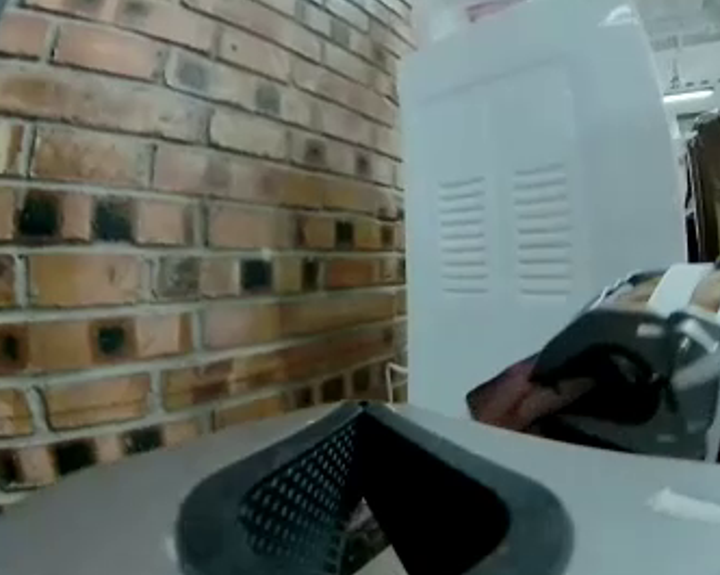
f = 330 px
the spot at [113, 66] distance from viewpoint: 245 millimeters.
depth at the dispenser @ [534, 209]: 272 millimeters.
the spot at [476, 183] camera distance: 307 millimeters.
